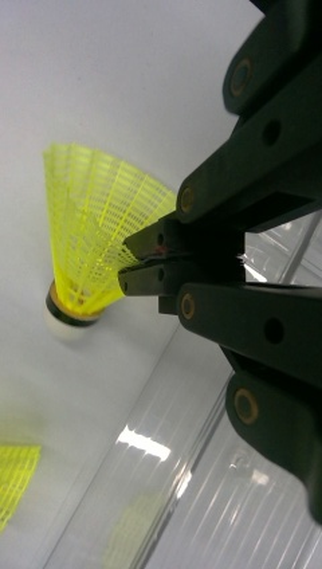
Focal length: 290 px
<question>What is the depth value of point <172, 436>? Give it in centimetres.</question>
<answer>16.2 centimetres</answer>
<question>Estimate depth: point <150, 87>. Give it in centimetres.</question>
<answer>15.5 centimetres</answer>
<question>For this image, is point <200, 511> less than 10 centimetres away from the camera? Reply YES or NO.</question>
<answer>NO</answer>
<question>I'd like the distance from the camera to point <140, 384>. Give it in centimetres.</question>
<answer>15.7 centimetres</answer>
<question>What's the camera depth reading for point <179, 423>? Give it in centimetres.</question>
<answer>16.3 centimetres</answer>
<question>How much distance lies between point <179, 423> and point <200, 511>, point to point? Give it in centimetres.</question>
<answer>5.5 centimetres</answer>
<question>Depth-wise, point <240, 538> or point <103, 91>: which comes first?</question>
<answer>point <103, 91></answer>
